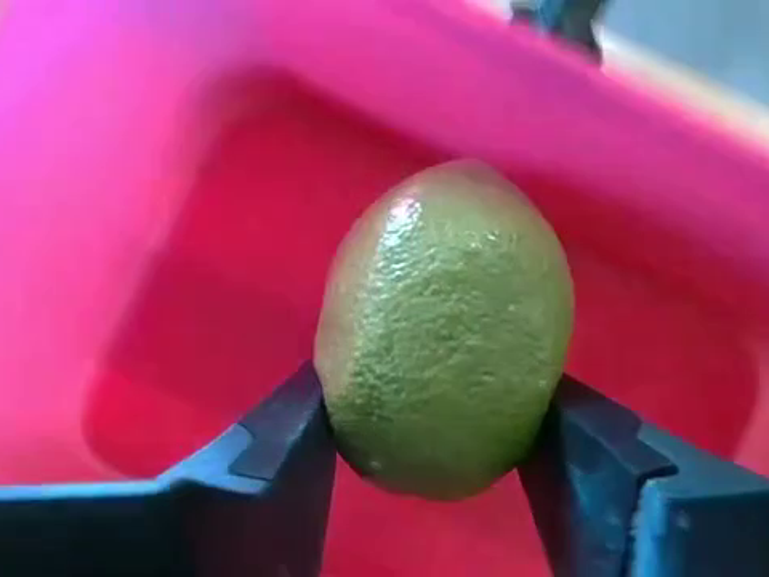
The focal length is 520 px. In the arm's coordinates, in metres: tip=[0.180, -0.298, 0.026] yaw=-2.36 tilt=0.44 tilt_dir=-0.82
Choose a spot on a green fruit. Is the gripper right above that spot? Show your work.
Green fruit: pixel (446, 327)
Spot straight below the gripper: (435, 377)
Gap right in the picture ≈ -0.001 m
Gap up in the picture ≈ 0.010 m
Picture right, in the arm's axes = (cos(yaw), sin(yaw)) = (cos(-2.36), sin(-2.36)) = (-0.710, -0.704)
Picture up, in the arm's axes = (-sin(yaw), cos(yaw)) = (0.704, -0.710)
Move = gap right × picture right + gap up × picture up = -0.001 × (-0.710, -0.704) + 0.010 × (0.704, -0.710) = (0.008, -0.006) m
Target = tip + move = (0.180, -0.298) + (0.008, -0.006) = (0.188, -0.304) m
Distance to move = √(0.008² + (-0.006)²) = 0.010 m
Lined up (within 0.02 m)? 0.010 < 0.02, so yes
